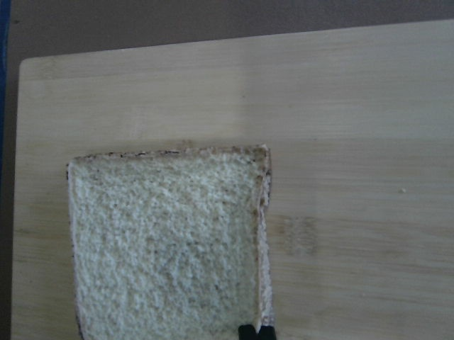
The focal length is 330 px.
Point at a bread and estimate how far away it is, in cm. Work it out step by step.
Pixel: (169, 229)
Opposite edges: (74, 251), (266, 241)
Apparent size = √((266 − 74)² + (251 − 241)²) = 192 px
Actual size ≈ 7.9 cm
Distance = focal length × actual size / apparent size = 330 × 7.9 / 192 = 13.6 cm
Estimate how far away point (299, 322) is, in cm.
16.0
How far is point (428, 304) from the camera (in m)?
0.146
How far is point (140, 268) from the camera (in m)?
0.133
